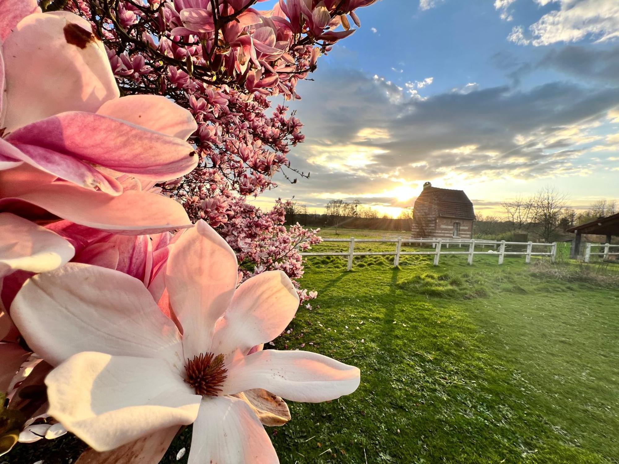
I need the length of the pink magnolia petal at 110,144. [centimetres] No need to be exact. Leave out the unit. 8
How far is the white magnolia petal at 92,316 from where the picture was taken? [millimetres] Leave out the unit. 163
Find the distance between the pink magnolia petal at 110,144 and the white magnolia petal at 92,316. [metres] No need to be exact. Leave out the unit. 0.08
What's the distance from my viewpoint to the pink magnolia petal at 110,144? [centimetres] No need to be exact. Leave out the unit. 16
